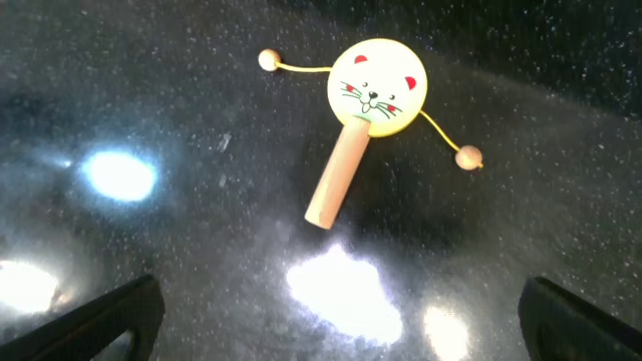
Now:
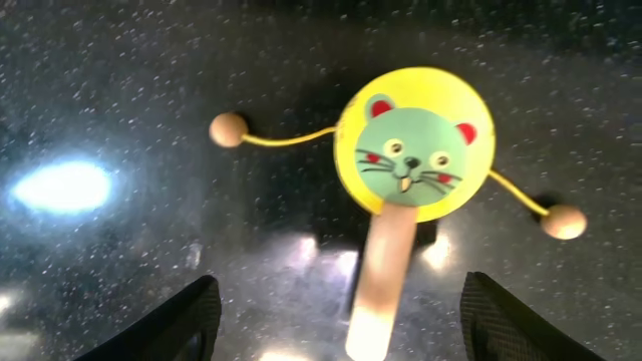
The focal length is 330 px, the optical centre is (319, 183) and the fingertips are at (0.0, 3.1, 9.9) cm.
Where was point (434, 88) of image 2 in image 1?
[395, 53]
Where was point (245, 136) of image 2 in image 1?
[277, 63]
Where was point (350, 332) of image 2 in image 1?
[310, 203]
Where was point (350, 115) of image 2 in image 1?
[341, 61]
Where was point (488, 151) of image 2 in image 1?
[421, 97]
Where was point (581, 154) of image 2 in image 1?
[489, 118]
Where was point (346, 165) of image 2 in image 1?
[332, 90]
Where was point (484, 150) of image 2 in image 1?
[419, 95]
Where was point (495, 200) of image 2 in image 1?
[428, 139]
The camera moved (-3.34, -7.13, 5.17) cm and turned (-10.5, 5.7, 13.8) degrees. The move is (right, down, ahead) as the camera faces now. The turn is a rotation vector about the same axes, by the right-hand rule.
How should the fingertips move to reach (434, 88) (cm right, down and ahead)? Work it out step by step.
Match in image 1: (395, 53)
Lens distortion: small
Corrected for the turn = (395, 53) rotated by (10.5, -5.7, -13.8) degrees = (324, -32)
Parallax in y = -32 - 88 = -120 px
Pixels from centre = -32 - 183 = -215 px
Depth = (focal length · move down - pixels from centre · move ahead) / parallax = (330 · (-7.13) - (-215) · 5.17) / (-120) = (-2352.9 - (-1111.55)) / (-120) = -1241.35 / (-120) = 10.3 cm
Right of the camera = (x - centre x) · depth / focal length = (434 - 319) · 10.3 / 330 = 3.6 cm
Down from the camera = (y - centre y) · depth / focal length = (88 - 183) · 10.3 / 330 = -3.0 cm
From the fingertips = (right, down, depth) - fingertips = (3.6, -3.0, 10.3) - (0.0, 3.1, 9.9) = (3.6, -6.1, 0.4) cm
Between the fingers? no
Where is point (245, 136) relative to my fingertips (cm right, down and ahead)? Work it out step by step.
Match in image 1: (277, 63)
Lens distortion: small
Corrected for the turn = (277, 63) rotated by (10.5, -5.7, -13.8) degrees = (200, 5)
Parallax in y = 5 - 136 = -131 px
Pixels from centre = 5 - 183 = -178 px
Depth = (focal length · move down - pixels from centre · move ahead) / parallax = (330 · (-7.13) - (-178) · 5.17) / (-131) = (-2352.9 - (-920.26)) / (-131) = -1432.64 / (-131) = 10.9 cm
Right of the camera = (x - centre x) · depth / focal length = (245 - 319) · 10.9 / 330 = -2.4 cm
Down from the camera = (y - centre y) · depth / focal length = (136 - 183) · 10.9 / 330 = -1.6 cm
From the fingertips = (right, down, depth) - fingertips = (-2.4, -1.6, 10.9) - (0.0, 3.1, 9.9) = (-2.4, -4.7, 1.0) cm
Between the fingers? no
